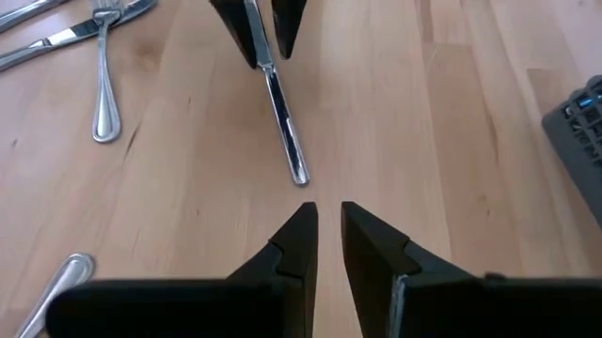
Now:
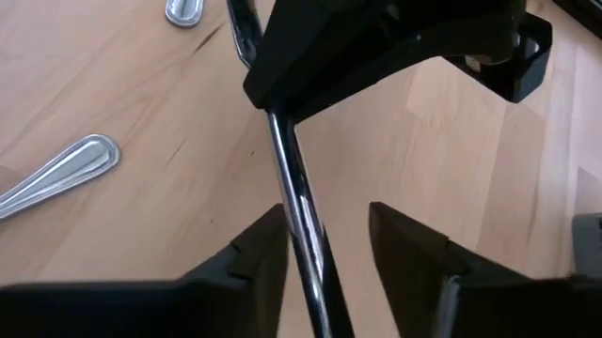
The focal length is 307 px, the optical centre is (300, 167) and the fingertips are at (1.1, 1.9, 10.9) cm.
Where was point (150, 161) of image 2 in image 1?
[118, 256]
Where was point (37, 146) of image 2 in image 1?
[34, 283]
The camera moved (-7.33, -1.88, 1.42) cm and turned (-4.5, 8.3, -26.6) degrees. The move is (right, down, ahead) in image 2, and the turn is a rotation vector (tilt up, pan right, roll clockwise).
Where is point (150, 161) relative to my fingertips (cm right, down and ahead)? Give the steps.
Match in image 1: (118, 256)
Lens distortion: small
Corrected for the turn = (118, 256) rotated by (4.5, -8.3, 26.6) degrees = (37, 129)
Disparity in x = 37 - 150 = -113 px
Pixels from centre = 37 - 300 = -263 px
Depth = (focal length * move right - pixels from centre * move ahead) / disparity = (307 * (-7.33) - (-263) * 1.42) / (-113) = (-2250.31 - (-373.46)) / (-113) = -1876.85 / (-113) = 16.6 cm
Right of the camera = (x - centre x) * depth / focal length = (150 - 300) * 16.6 / 307 = -8.1 cm
Down from the camera = (y - centre y) * depth / focal length = (161 - 167) * 16.6 / 307 = -0.3 cm
From the fingertips = (right, down, depth) - fingertips = (-8.1, -0.3, 16.6) - (1.1, 1.9, 10.9) = (-9.2, -2.2, 5.7) cm
If I closed now, would that point be between the fingertips? no
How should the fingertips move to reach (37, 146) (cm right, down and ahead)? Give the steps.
Match in image 1: (34, 283)
Lens distortion: small
Corrected for the turn = (34, 283) rotated by (4.5, -8.3, 26.6) degrees = (-75, 113)
Disparity in x = -75 - 37 = -112 px
Pixels from centre = -75 - 300 = -375 px
Depth = (focal length * move right - pixels from centre * move ahead) / disparity = (307 * (-7.33) - (-375) * 1.42) / (-112) = (-2250.31 - (-532.5)) / (-112) = -1717.81 / (-112) = 15.3 cm
Right of the camera ~ -13.3 cm
Down from the camera ~ -1.0 cm
From the fingertips = (right, down, depth) - fingertips = (-13.3, -1.0, 15.3) - (1.1, 1.9, 10.9) = (-14.4, -2.9, 4.4) cm
If I closed now, would that point be between the fingertips? no
